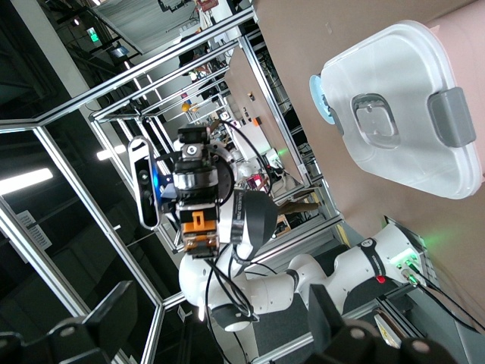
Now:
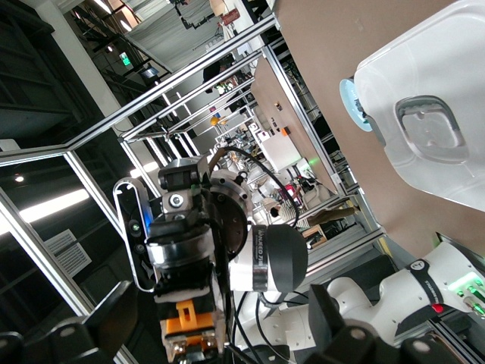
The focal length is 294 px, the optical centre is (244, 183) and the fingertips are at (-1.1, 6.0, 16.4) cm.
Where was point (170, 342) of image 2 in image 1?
[185, 239]
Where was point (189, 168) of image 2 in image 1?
[200, 129]
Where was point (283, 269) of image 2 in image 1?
[256, 225]
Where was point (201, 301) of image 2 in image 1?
[208, 212]
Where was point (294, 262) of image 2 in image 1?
[265, 221]
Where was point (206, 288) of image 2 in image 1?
[213, 204]
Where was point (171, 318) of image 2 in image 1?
[188, 222]
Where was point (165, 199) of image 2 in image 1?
[184, 148]
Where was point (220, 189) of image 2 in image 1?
[215, 152]
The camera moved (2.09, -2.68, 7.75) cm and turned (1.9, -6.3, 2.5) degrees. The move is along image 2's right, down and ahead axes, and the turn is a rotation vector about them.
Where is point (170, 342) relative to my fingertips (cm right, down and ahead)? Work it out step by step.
Same point in image 1: (185, 239)
Lens distortion: small
Without the rotation = (185, 239) rotated by (-1.9, 6.3, -2.5) degrees = (220, 250)
Parallax in y = 250 − 342 = -92 px
Pixels from centre = 250 − 183 = 67 px
Depth = (focal length × move down − pixels from centre × move ahead) / parallax = (294 × (-2.68) − 67 × 7.75) / (-92) = (-787.92 − 519.25) / (-92) = -1307.17 / (-92) = 14.2 cm
Right of the camera = (x − centre x) × depth / focal length = (170 − 244) × 14.2 / 294 = -3.6 cm
Down from the camera = (y − centre y) × depth / focal length = (342 − 183) × 14.2 / 294 = 7.7 cm
Offset = (right, down, depth) − fingertips = (-3.6, 7.7, 14.2) − (-1.1, 6.0, 16.4) = (-2.5, 1.7, -2.2) cm
Between the fingers? maybe
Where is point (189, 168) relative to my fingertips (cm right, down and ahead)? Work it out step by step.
Same point in image 1: (200, 129)
Lens distortion: small
Without the rotation = (200, 129) rotated by (-1.9, 6.3, -2.5) degrees = (231, 141)
Parallax in x = 231 − 189 = 42 px
Pixels from centre = 231 − 244 = -13 px
Depth = (focal length × move right − pixels from centre × move ahead) / parallax = (294 × 2.09 − (-13) × 7.75) / 42 = (614.46 − (-100.75)) / 42 = 715.21 / 42 = 17.0 cm
Right of the camera = (x − centre x) × depth / focal length = (189 − 244) × 17.0 / 294 = -3.2 cm
Down from the camera = (y − centre y) × depth / focal length = (168 − 183) × 17.0 / 294 = -0.9 cm
Offset = (right, down, depth) − fingertips = (-3.2, -0.9, 17.0) − (-1.1, 6.0, 16.4) = (-2.1, -6.9, 0.6) cm
Between the fingers? no
